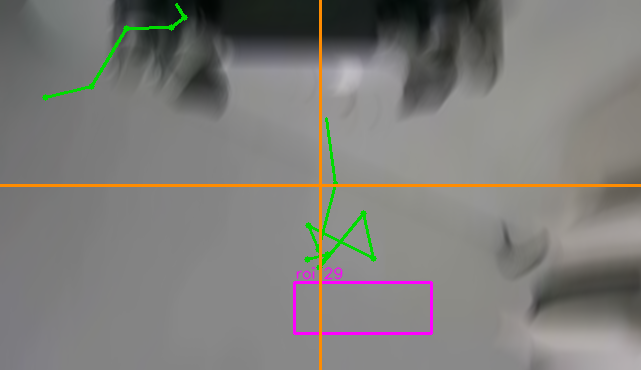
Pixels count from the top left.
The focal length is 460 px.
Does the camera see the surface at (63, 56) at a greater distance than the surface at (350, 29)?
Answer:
Yep
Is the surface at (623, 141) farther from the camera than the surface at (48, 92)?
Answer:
Nope
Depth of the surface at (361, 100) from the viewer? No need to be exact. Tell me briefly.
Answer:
Roughly 0.44 m from the viewpoint.
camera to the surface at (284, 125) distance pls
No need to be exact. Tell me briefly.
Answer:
0.53 m or so.
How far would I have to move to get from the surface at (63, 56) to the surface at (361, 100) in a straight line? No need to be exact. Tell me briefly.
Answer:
My estimate is 0.35 m.
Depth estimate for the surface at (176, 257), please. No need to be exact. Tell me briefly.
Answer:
Estimated at 0.50 m.
